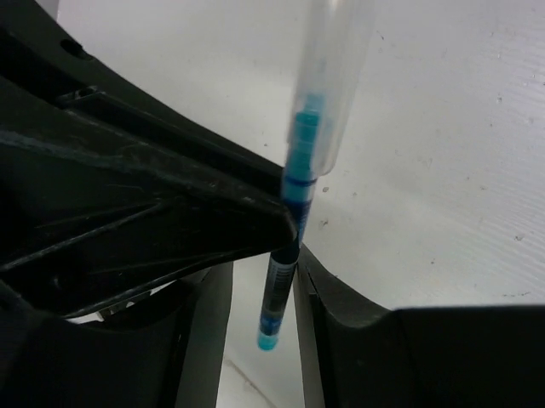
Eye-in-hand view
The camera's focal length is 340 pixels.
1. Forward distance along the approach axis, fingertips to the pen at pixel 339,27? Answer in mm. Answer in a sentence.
Only counting the approach direction, the pen at pixel 339,27 is forward of the fingertip plane by 183 mm.
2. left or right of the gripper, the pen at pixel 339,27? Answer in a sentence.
Horizontally, the pen at pixel 339,27 is offset from the gripper to the right.
